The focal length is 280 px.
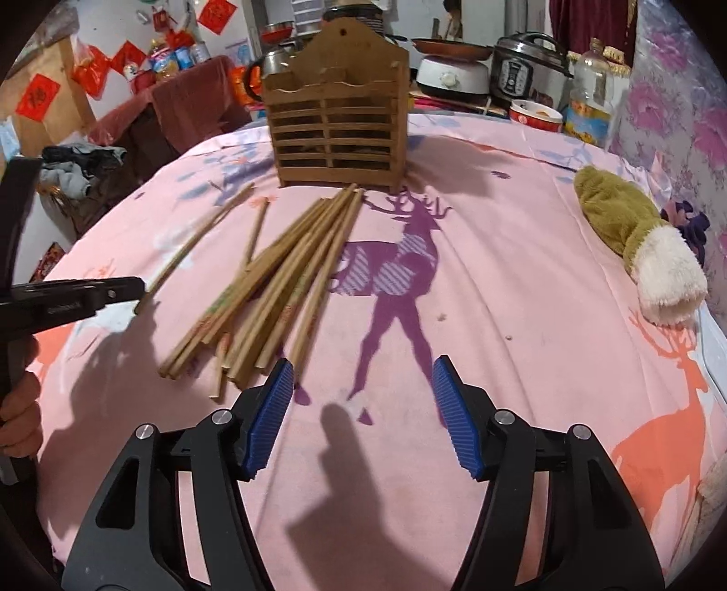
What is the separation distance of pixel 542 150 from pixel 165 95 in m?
1.82

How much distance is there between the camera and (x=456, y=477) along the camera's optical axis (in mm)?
105

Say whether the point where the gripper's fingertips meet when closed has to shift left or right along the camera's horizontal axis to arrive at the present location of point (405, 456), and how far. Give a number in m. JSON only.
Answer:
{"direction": "right", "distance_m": 0.019}

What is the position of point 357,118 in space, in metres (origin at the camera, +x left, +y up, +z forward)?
(0.006, 0.166, 0.234)

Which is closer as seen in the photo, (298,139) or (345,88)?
(345,88)

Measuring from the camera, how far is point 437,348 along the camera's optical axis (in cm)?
15.3

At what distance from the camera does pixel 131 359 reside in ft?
0.51

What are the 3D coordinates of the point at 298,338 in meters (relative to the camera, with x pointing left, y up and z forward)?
(0.039, -0.028, 0.163)

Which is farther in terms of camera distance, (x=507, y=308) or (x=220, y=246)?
(x=220, y=246)

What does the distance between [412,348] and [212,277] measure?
16.6 centimetres

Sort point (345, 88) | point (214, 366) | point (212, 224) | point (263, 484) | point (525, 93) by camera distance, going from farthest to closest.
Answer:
point (525, 93) > point (212, 224) > point (345, 88) > point (214, 366) > point (263, 484)

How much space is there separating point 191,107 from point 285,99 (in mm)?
1728

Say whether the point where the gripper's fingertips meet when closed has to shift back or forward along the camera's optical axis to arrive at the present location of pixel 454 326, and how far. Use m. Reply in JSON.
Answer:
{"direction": "forward", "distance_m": 0.032}

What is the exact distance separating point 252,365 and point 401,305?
0.10 m

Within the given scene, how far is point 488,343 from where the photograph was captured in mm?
150

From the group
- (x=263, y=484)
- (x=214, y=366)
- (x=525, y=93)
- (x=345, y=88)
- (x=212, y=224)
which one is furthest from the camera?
(x=525, y=93)

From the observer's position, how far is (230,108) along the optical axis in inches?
62.75

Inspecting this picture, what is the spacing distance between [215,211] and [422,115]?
414mm

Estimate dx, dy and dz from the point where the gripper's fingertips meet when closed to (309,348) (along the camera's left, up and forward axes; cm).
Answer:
(3.3, 0.3, 3.1)

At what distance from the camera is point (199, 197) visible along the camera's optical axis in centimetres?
31.0

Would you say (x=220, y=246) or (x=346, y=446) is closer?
(x=346, y=446)

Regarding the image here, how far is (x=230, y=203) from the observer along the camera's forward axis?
28.6cm

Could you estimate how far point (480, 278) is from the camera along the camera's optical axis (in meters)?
0.18

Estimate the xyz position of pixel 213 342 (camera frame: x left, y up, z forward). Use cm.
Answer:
(9.8, -3.3, 16.1)

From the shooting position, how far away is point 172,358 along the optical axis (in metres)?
0.15

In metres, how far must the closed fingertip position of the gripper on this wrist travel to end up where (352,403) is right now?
0.02

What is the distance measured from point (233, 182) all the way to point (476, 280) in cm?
32.2
